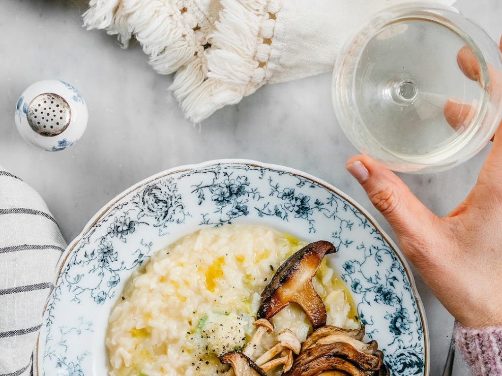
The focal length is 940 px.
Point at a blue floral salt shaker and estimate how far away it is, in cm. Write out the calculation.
Position in the image: (51, 115)
Opposite edges: (15, 110), (87, 119)
Span in pixels = √((87 - 15)² + (119 - 110)²) = 73 px
True span ≈ 4.4 cm
Depth = focal length · true span / span in pixels = 940 · 4.4 / 73 = 56.7 cm
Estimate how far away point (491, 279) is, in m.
0.540
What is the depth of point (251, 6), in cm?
56.2
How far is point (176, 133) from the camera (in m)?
0.606
